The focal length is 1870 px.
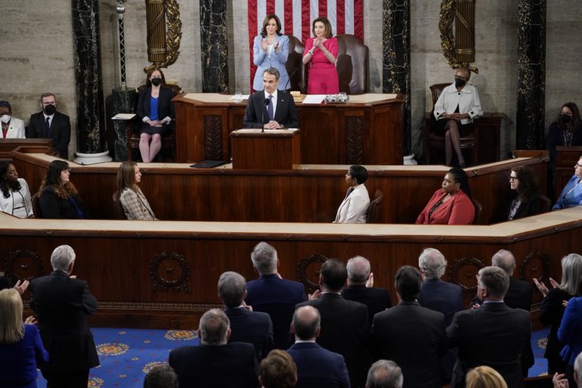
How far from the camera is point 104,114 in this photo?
28578mm

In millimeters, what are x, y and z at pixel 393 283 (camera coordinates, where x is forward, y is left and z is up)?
(16219, -891, -779)

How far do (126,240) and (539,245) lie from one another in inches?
145

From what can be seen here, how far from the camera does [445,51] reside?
27.6 metres

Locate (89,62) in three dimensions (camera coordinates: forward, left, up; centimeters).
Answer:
(2755, 298, 194)

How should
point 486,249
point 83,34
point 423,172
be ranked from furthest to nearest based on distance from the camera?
point 83,34 → point 423,172 → point 486,249

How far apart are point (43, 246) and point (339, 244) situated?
9.07ft

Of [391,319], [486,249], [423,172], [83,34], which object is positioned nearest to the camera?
[391,319]

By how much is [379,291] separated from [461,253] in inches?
152

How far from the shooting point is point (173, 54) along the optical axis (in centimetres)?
2819

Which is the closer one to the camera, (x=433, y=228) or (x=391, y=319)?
(x=391, y=319)

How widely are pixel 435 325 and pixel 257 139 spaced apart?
8.63 m

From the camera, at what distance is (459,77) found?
2589 cm

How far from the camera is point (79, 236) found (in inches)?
662

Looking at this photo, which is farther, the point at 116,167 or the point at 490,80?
the point at 490,80

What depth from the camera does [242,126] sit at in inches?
896

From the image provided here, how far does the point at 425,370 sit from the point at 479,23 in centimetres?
1735

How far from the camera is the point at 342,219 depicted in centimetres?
1814

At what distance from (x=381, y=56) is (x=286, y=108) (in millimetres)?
7306

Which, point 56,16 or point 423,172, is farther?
point 56,16

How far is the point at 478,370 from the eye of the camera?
8602 mm

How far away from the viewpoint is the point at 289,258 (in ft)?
53.8

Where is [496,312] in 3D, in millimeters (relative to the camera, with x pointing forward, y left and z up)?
(11234, -1237, -713)
